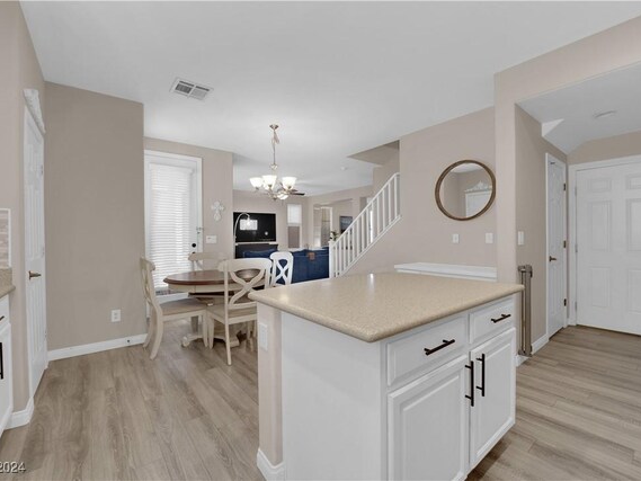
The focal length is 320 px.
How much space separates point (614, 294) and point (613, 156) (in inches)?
64.5

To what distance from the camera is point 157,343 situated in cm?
300

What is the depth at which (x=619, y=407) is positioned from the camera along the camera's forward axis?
2.14 m

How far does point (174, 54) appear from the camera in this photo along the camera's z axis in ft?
8.35

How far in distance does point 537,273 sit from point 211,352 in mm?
3403

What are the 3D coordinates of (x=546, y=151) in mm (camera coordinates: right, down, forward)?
(2437, -956, 3382)

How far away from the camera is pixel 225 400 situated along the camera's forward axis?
88.7 inches

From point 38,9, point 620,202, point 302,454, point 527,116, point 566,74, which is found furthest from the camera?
point 620,202

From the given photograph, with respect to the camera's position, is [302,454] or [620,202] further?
[620,202]

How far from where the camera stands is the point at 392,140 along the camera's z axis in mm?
4753

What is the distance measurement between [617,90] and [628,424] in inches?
96.0

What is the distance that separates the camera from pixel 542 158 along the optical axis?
10.7ft

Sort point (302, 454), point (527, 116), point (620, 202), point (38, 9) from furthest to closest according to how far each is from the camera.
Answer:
1. point (620, 202)
2. point (527, 116)
3. point (38, 9)
4. point (302, 454)

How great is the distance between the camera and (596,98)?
2638 millimetres

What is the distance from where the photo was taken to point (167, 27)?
2217mm

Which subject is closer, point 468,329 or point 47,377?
point 468,329

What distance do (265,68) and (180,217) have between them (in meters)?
3.06

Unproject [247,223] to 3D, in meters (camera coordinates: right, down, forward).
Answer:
(-2.19, -0.50, 9.44)

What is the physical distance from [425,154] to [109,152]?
12.2 feet

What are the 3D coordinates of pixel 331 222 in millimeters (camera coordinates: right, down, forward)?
(395, -627, 11037)

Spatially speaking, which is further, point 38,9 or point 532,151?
point 532,151

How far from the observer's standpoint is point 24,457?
170cm

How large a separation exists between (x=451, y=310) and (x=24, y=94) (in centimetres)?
288
